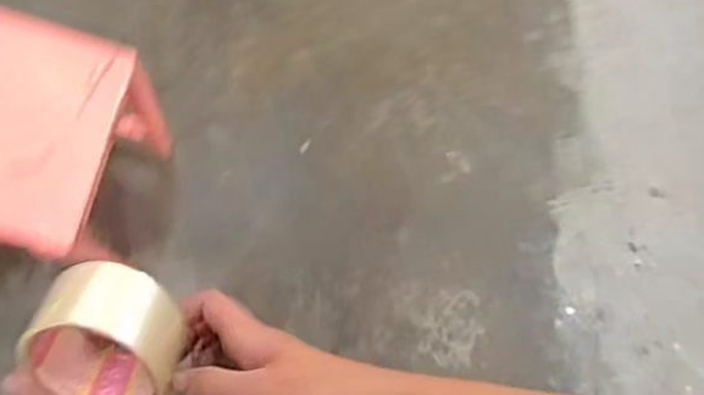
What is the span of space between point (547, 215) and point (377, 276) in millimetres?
388

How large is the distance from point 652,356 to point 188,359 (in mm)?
1311

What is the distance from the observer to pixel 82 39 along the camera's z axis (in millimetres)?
1007

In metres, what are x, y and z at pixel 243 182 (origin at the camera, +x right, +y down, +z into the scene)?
(-0.239, -0.033, 1.564)

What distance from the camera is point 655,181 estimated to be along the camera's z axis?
163.5 cm

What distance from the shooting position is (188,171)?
155.1cm

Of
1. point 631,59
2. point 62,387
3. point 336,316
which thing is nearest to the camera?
point 62,387

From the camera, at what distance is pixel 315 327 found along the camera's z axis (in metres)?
1.496

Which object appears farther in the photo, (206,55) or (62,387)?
(206,55)

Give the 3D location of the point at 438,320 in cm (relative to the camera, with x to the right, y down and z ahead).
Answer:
(17.1, 25.3, 154.3)

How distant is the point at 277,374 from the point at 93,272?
0.123 metres

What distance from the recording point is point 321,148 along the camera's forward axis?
61.96 inches

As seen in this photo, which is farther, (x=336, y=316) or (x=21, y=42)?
(x=336, y=316)

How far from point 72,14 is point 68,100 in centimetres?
71.8

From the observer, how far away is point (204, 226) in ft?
5.059

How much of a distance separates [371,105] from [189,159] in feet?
1.350

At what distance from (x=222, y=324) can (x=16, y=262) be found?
1.180 m

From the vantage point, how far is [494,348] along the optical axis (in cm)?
155.6

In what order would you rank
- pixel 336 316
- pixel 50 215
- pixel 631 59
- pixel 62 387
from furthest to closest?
pixel 631 59
pixel 336 316
pixel 50 215
pixel 62 387

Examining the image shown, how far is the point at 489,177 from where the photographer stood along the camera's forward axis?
163.3cm

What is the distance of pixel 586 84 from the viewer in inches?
65.59

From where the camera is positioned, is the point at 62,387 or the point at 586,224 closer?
the point at 62,387

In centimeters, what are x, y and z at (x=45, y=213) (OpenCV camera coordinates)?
(-42.5, 2.2, 95.8)
